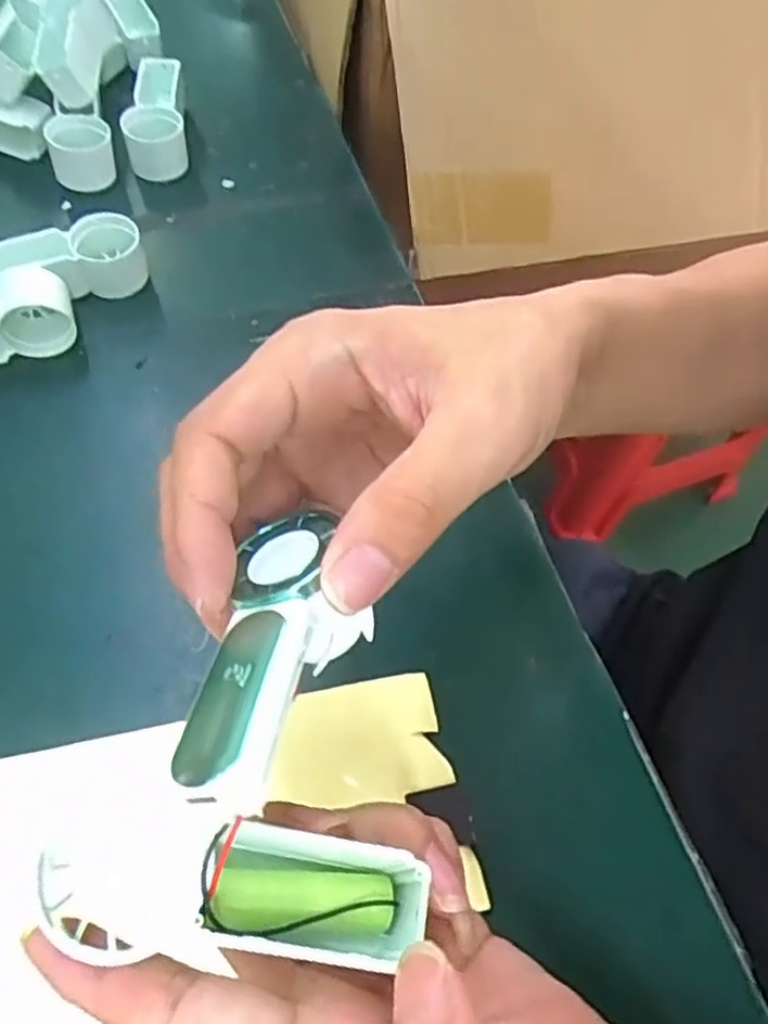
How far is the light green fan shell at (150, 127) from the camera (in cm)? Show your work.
Edge pixels: (147, 57), (156, 182)
True size ≈ 8.8 cm
Apparent size = √((156 - 147)² + (182 - 57)²) = 125 px
Focal length ≈ 730 px
Distance from the camera = focal length · true size / apparent size = 730 · 8.8 / 125 = 51.4 cm
